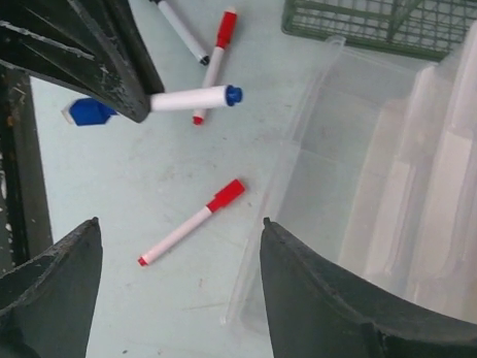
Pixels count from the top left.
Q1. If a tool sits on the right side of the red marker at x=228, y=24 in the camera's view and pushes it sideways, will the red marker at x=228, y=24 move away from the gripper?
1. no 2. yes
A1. 1

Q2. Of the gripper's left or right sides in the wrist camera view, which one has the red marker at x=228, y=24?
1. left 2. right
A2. 2

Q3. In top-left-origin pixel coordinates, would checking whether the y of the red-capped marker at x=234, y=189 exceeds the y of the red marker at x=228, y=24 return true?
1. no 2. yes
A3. 2

